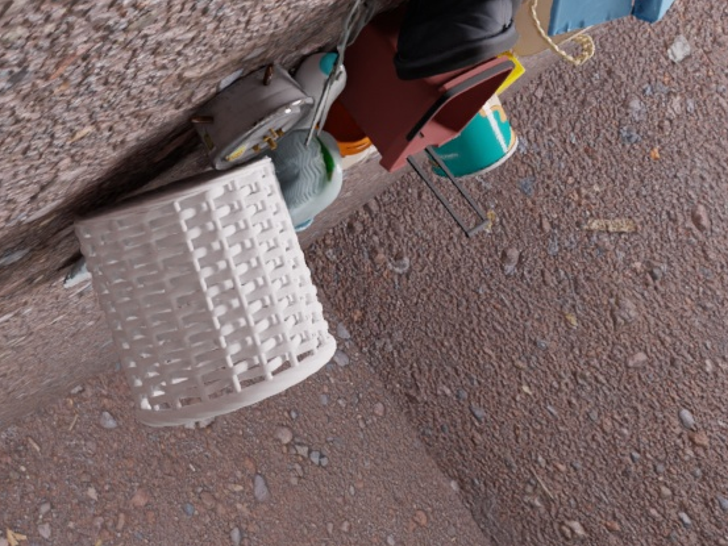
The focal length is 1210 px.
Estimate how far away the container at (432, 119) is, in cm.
114.6
